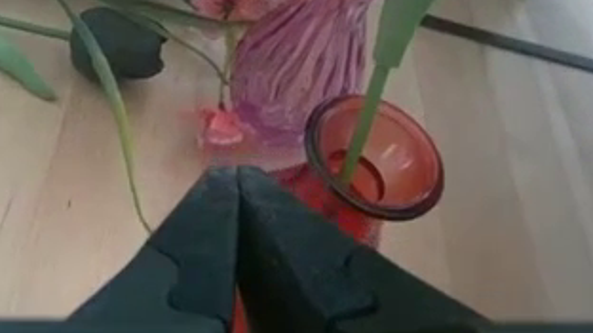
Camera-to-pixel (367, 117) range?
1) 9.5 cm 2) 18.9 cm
2)
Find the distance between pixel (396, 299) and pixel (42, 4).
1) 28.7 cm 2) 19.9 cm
1)
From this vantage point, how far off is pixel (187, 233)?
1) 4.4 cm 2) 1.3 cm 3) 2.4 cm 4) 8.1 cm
4)
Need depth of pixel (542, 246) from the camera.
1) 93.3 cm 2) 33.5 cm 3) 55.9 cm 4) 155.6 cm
2)
